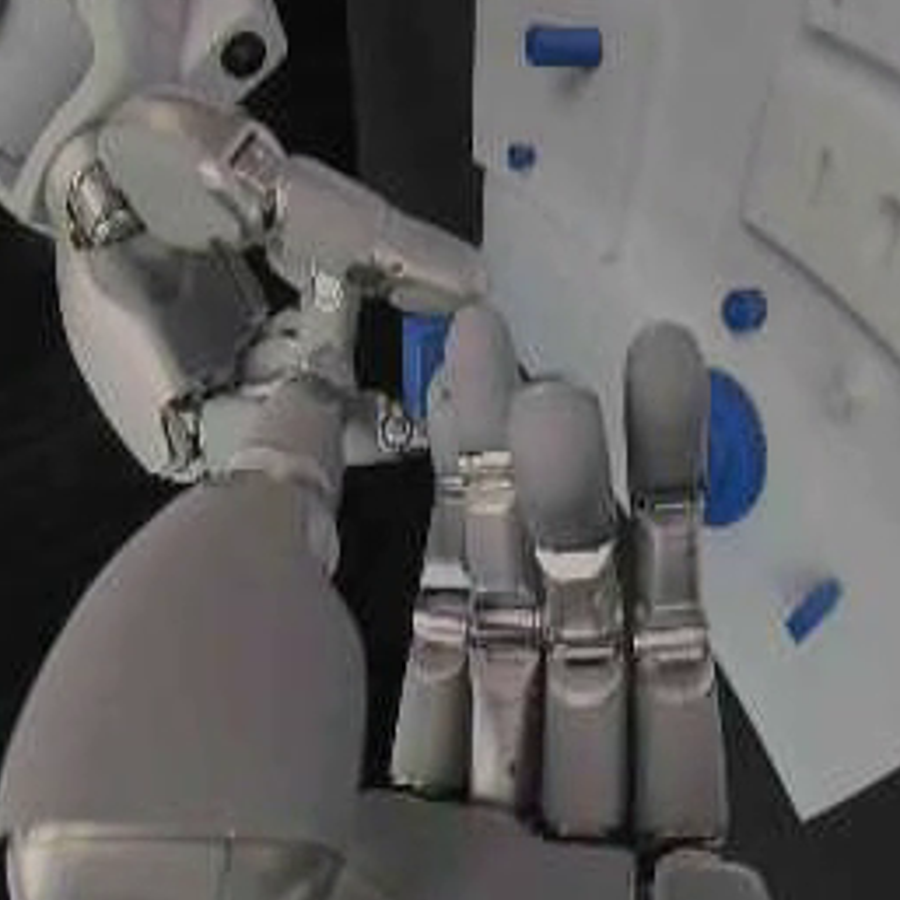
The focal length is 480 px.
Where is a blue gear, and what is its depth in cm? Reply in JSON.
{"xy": [726, 446], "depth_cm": 17.1}
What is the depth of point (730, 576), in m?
0.20
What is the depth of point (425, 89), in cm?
34.4
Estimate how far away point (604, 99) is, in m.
0.17
